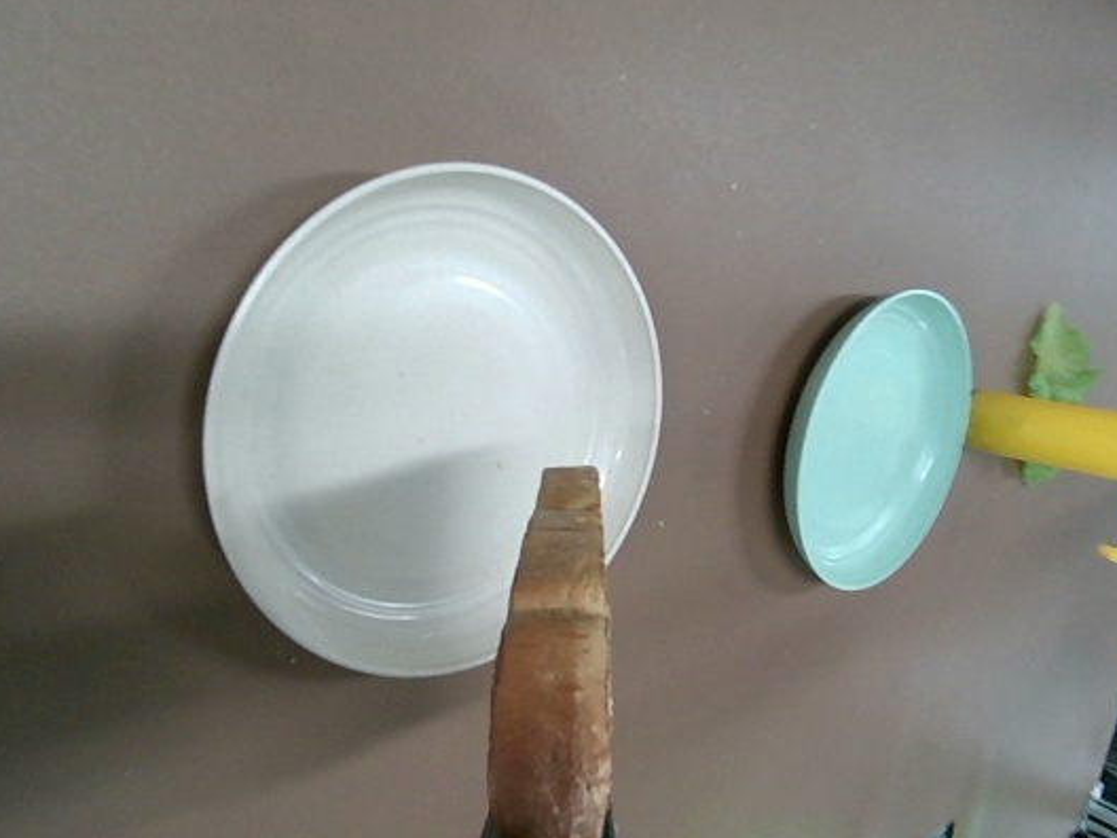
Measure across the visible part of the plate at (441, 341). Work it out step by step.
Real size ~ 20.1 cm
Edges: (237, 578), (619, 250)
Size in the image = sqrt((619 - 237)**2 + (578 - 250)**2) = 503 px
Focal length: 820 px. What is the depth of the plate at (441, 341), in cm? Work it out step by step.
Distance from the camera = focal length * real size / size in the image = 820 * 20.1 / 503 = 32.8 cm
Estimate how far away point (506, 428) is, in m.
0.36
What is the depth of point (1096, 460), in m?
0.60
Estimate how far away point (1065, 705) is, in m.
1.13
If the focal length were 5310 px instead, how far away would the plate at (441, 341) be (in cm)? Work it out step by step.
Distance from the camera = focal length * real size / size in the image = 5310 * 20.1 / 503 = 212.2 cm
